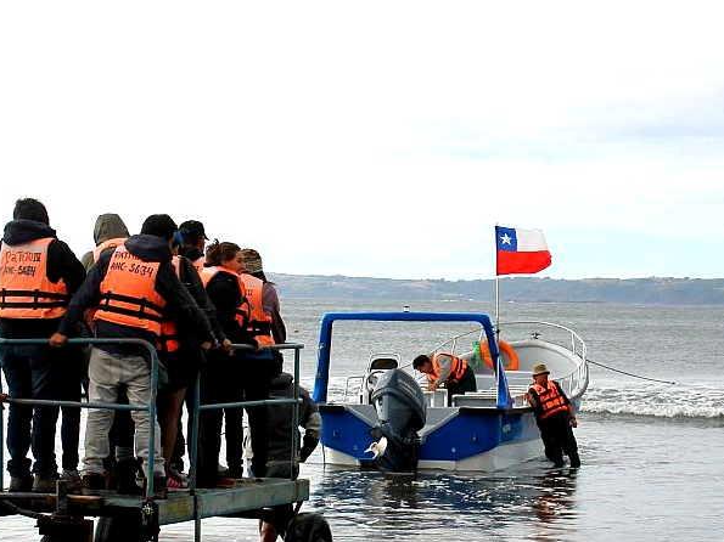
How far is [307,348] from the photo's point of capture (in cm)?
6684

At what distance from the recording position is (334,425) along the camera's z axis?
59.7 ft

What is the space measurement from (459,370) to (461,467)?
2123mm

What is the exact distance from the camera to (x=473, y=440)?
694 inches

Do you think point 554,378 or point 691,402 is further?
point 691,402

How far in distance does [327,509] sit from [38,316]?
22.0 feet

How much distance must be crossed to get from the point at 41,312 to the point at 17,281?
0.85 feet

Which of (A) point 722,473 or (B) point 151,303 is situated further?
(A) point 722,473

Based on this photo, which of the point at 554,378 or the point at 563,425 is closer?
the point at 563,425

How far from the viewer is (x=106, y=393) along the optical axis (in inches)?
322

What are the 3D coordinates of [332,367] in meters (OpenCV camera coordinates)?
(-1.10, 3.63, 49.17)

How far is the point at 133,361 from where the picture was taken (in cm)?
810

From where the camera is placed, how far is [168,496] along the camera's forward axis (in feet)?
26.5

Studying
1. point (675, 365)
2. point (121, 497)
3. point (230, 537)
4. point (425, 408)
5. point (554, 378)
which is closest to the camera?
point (121, 497)

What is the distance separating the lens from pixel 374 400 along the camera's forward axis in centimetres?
1804

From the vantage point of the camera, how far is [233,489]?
29.1 ft

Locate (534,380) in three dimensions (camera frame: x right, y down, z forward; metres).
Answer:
(2.48, 1.58, 18.90)

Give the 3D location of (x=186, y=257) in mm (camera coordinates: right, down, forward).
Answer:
(-1220, -97, 9113)

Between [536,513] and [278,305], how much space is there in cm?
566

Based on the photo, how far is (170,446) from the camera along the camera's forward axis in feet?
28.3

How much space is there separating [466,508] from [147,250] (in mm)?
7452

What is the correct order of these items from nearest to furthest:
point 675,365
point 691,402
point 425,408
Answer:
point 425,408 < point 691,402 < point 675,365

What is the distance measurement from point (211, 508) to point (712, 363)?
57528mm
